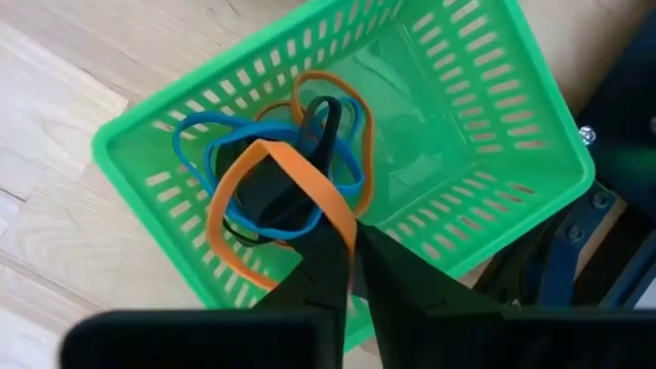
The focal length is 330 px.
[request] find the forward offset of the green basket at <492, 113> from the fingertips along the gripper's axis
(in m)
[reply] ~0.061 metres
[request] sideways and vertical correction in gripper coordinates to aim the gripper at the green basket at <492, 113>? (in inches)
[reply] 2.6 inches to the right / 1.2 inches up
